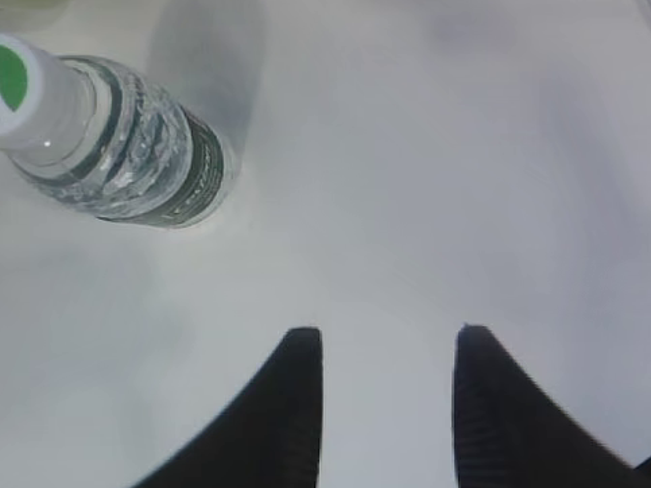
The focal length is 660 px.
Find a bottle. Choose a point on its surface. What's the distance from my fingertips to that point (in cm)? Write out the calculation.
Where the fingertips would meet: at (388, 374), depth ≈ 12.0 cm
Bottle: at (119, 148), depth ≈ 24.2 cm
Ahead = object depth - fingertip depth = 24.2 - 12.0 = 12.2 cm
Right of the fingertips ≈ -9.5 cm
Down from the fingertips ≈ -5.0 cm
Straight-line distance = √(ahead² + right² + down²) = √(12.2² + (-9.5)² + (-5.0)²) = 16.3 cm
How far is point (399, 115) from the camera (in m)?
0.37
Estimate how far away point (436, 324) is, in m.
0.36
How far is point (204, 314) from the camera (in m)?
0.36
